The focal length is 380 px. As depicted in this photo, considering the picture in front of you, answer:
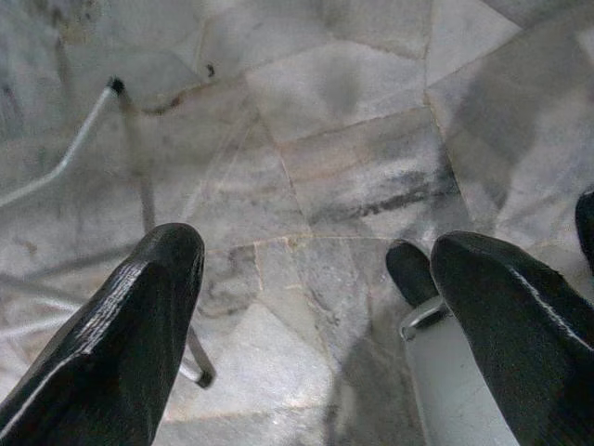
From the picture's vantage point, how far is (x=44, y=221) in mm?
784

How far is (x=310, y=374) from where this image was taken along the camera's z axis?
680 millimetres

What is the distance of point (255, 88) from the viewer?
69.8 cm

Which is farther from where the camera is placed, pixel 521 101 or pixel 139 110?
pixel 139 110

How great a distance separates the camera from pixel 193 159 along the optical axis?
0.718 metres

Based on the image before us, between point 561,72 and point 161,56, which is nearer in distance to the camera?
point 561,72

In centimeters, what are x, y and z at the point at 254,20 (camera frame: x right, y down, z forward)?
(-8.2, -38.2, 69.8)

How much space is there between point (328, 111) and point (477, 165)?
27.4cm

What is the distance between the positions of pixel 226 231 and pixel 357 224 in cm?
24.4

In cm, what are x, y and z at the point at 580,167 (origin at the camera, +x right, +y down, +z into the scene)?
(45.8, -9.2, 60.1)

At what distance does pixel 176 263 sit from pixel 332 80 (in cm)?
65.5

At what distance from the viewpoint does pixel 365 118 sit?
0.661 metres

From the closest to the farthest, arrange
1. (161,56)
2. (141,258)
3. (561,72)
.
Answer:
1. (141,258)
2. (561,72)
3. (161,56)

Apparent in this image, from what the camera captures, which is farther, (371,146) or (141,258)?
(371,146)

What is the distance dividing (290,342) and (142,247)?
2.107 ft

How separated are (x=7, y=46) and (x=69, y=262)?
48.0 centimetres

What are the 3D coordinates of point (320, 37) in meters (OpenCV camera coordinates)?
(0.040, -0.338, 0.676)

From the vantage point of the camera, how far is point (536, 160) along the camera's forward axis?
612 mm

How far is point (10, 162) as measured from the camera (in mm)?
799

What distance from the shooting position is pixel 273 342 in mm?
692

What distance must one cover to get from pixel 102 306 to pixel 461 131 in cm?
67.1

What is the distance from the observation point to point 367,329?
660mm

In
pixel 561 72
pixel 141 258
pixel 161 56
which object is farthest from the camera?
pixel 161 56
